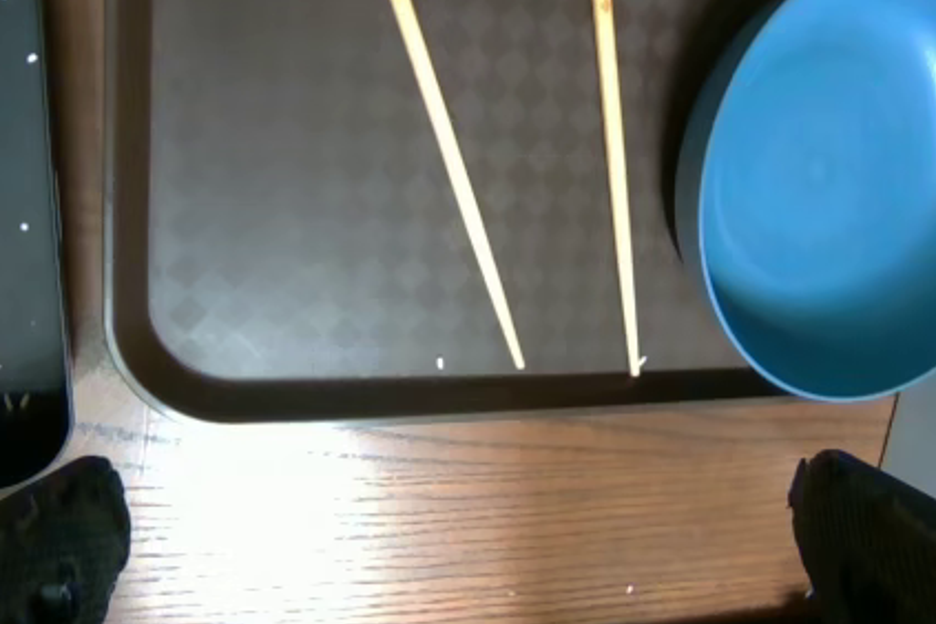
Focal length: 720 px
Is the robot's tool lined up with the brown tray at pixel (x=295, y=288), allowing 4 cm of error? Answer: No
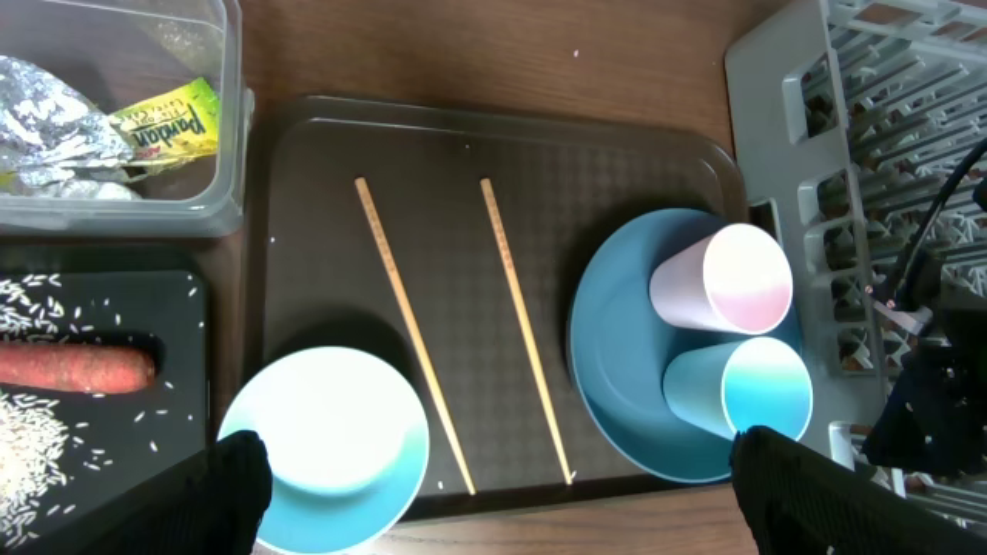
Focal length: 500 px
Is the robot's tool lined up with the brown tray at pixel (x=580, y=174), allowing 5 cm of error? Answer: No
